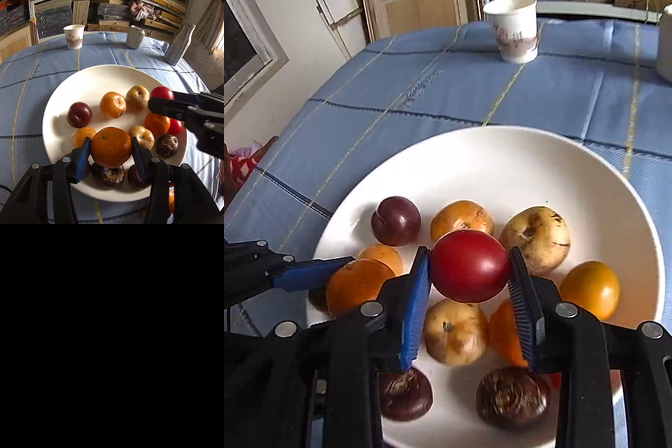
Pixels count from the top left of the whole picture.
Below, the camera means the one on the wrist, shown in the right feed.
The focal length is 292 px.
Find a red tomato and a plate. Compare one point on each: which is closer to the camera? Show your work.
Red tomato: at (470, 265), depth ≈ 10.8 cm
Plate: at (515, 162), depth ≈ 24.9 cm
Depths: 10.8 < 24.9
Closer: red tomato
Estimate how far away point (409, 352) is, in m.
0.07
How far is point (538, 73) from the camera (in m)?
0.36
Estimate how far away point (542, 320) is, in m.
0.07
